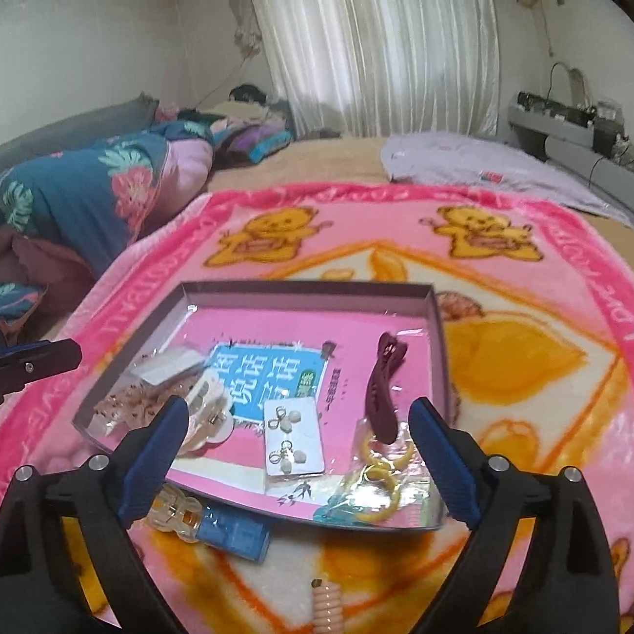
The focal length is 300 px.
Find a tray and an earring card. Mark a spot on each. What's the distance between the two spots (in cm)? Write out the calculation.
Tray: at (301, 289), depth ≈ 32.4 cm
Earring card: at (295, 435), depth ≈ 20.7 cm
Offset across the image ≈ 11.8 cm
Depth offset = 32.4 − 20.7 = 11.7 cm
Total distance = √(offset across the image² + depth offset²) = √(11.8² + 11.7²) = 16.6 cm
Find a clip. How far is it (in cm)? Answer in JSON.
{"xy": [174, 515], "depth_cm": 15.7}
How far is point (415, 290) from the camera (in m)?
0.28
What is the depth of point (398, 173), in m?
0.65
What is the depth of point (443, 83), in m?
1.70
